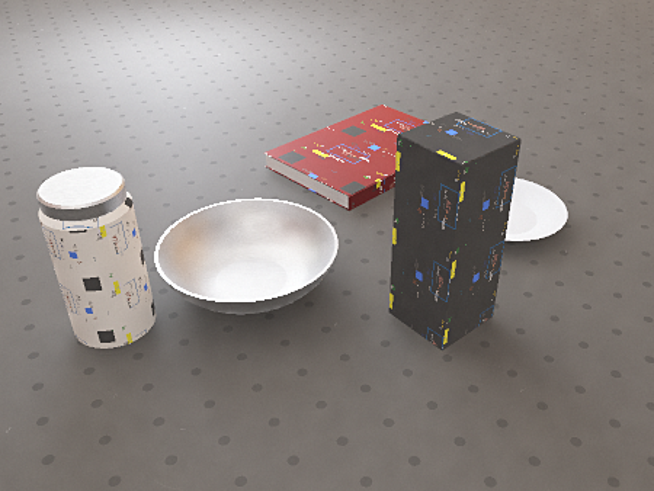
Query: Which is the more faraway one, pixel (157, 102) or the jar @ (98, 256)? Reply in plain English.
Result: In this photo, of pixel (157, 102) and the jar @ (98, 256), the more distant one is pixel (157, 102).
Query: I'd like the distance from the camera to the bowl @ (246, 254). Reply in plain English.
Result: The bowl @ (246, 254) appears at a camera distance of 28.4in.
Query: Depth comparison between the book @ (346, 157) and the box @ (449, 224): which is farther? Reply in plain English.
Result: Measured from the camera, the farther of the book @ (346, 157) and the box @ (449, 224) is the book.
Query: depth of pixel (426, 228)
Reply in plain English.
Result: The z-distance from the camera to pixel (426, 228) is 21.7in.
Query: Judge whether pixel (317, 270) lies more than 20in away from the camera. Yes or no?
Result: Yes.
